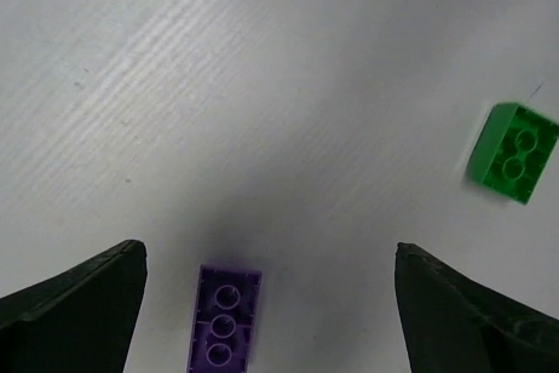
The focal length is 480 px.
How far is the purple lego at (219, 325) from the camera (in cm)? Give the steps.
True size ≈ 3.0 cm
Edge pixels: (194, 322), (252, 330)
Size in pixels = √((252 − 194)² + (330 − 322)²) = 59 px
Depth = focal length × true size / size in pixels = 480 × 3.0 / 59 = 24.4 cm
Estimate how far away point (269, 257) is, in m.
0.266
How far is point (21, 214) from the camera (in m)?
0.242
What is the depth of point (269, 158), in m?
0.257
